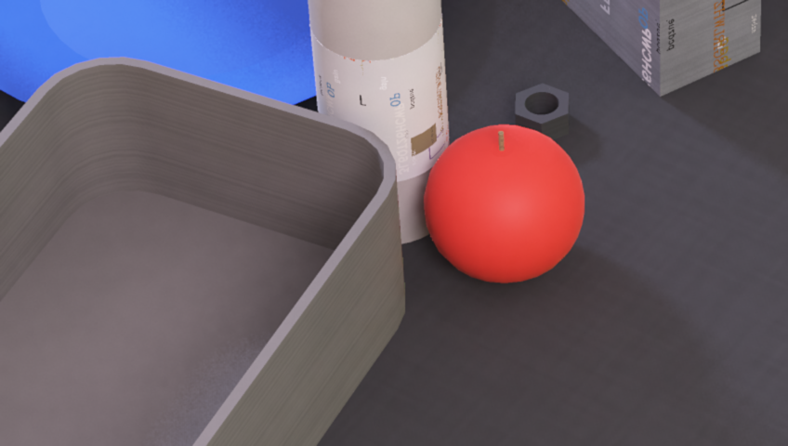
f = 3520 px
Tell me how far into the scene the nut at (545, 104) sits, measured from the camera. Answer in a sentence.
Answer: The distance from the camera to the nut at (545, 104) comes out to 6 feet.
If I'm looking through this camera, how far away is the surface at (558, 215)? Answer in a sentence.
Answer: The surface at (558, 215) lies at roughly 5 feet from the camera.
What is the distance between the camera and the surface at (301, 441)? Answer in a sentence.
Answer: Measured from the camera, the surface at (301, 441) is 5 feet away.
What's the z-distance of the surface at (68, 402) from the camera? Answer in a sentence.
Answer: Measured from the camera, the surface at (68, 402) is 5 feet away.
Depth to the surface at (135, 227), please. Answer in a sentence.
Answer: In this image, the depth of the surface at (135, 227) is roughly 5 feet.
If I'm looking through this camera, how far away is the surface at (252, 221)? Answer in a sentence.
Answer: Along the camera's viewing axis, the surface at (252, 221) is 5 feet out.
